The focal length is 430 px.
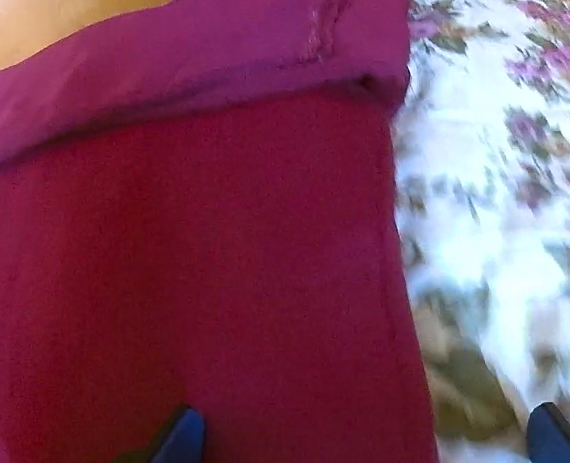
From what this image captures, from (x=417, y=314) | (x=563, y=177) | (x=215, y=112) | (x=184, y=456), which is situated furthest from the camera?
(x=215, y=112)

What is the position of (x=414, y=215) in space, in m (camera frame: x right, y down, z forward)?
(0.046, -0.006, 0.149)

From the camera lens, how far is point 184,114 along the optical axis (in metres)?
0.206

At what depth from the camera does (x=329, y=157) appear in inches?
6.48

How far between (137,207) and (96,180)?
3.8cm

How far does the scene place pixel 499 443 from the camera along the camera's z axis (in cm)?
9.2

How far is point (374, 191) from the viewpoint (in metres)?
0.150

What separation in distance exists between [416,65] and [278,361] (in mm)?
190

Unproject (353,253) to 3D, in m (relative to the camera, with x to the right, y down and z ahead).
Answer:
(0.022, 0.007, 0.134)

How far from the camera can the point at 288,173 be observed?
163mm

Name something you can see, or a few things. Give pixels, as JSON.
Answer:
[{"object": "folded band", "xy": [198, 54]}]

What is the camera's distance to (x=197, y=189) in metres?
0.167

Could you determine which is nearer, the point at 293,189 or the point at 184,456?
the point at 184,456

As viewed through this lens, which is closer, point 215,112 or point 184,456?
point 184,456

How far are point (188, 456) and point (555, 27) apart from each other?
35.2 cm

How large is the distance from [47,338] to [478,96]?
0.228 m

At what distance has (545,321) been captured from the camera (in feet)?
0.370

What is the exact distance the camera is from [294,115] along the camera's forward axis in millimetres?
186
